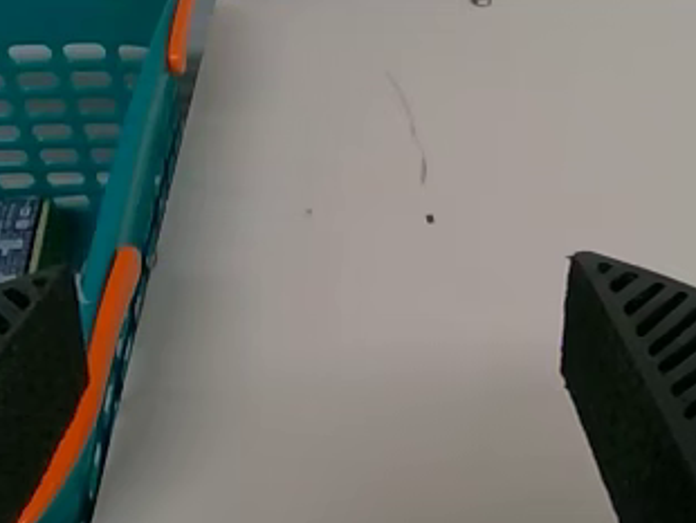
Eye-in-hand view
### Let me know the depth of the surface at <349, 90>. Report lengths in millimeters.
488 mm.

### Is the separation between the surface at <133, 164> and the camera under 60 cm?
Yes.

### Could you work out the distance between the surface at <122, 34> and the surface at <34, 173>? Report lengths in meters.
0.134 m.

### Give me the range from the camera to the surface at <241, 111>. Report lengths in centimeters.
47.9 cm.

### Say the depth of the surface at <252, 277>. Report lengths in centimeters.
39.8 cm.

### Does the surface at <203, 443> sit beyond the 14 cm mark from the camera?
Yes.

